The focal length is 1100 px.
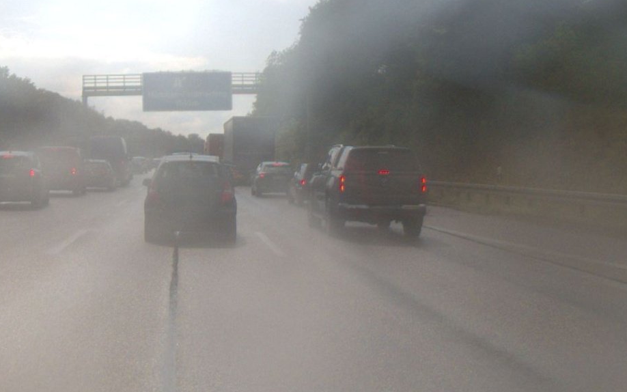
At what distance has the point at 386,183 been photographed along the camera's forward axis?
21.6m

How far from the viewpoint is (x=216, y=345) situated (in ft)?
30.0

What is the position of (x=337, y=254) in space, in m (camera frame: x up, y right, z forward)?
(-0.91, 0.38, 18.23)

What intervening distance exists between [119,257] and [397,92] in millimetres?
55606

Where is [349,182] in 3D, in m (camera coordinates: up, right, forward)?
(0.24, 0.69, 21.48)

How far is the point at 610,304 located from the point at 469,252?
6.81 m

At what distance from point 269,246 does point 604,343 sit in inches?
415

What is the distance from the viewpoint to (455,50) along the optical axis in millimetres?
54275

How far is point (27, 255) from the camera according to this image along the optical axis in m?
17.2

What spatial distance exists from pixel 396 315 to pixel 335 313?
0.60m

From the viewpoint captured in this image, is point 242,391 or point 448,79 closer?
point 242,391

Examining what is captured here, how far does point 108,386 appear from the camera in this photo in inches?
291

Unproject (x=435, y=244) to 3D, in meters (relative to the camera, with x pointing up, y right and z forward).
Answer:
(-0.85, 2.25, 20.87)

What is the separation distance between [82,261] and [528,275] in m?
6.41

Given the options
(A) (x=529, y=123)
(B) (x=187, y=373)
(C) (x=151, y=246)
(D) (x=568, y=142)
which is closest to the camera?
(B) (x=187, y=373)

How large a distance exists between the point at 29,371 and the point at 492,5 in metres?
47.9

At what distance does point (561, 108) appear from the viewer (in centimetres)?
5142

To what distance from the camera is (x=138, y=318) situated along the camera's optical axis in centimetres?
1058

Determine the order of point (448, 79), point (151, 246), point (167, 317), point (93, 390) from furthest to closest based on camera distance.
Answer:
point (448, 79)
point (151, 246)
point (167, 317)
point (93, 390)

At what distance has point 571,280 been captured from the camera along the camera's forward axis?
1481 centimetres

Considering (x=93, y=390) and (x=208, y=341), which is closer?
(x=93, y=390)

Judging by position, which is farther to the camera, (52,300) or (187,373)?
(52,300)

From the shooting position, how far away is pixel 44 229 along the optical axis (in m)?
23.5
